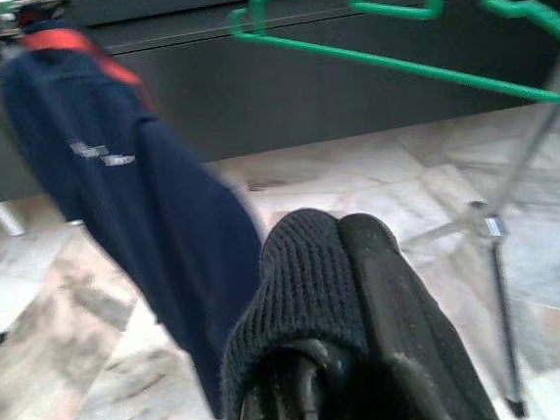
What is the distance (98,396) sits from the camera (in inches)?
33.99

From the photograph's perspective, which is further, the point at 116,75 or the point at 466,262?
the point at 466,262

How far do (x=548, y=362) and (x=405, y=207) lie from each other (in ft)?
1.688

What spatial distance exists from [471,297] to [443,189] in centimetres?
39.5

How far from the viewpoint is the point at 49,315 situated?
1020 mm

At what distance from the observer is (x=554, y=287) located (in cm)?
95.9

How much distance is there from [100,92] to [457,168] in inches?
48.50

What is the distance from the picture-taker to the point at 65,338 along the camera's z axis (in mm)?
969

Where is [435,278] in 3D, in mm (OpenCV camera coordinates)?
(383, 169, 1001)

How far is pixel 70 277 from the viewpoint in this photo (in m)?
1.105

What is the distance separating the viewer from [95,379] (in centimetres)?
89.1

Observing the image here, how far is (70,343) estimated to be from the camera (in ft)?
3.147

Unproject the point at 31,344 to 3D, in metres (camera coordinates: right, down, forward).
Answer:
(-0.610, 0.329, 0.967)

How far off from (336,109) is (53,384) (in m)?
0.926

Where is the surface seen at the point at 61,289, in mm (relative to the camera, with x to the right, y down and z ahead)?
(-600, 217, 1079)

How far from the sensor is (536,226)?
1095 mm

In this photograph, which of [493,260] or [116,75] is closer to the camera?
[116,75]

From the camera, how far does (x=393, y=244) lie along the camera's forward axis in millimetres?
81

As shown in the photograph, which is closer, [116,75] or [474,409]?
[474,409]

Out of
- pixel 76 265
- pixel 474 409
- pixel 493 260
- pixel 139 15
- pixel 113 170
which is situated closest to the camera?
pixel 474 409

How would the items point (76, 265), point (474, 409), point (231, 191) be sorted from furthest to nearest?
point (76, 265), point (231, 191), point (474, 409)

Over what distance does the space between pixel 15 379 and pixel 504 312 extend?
104.9 cm

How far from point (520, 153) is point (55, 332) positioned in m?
1.068
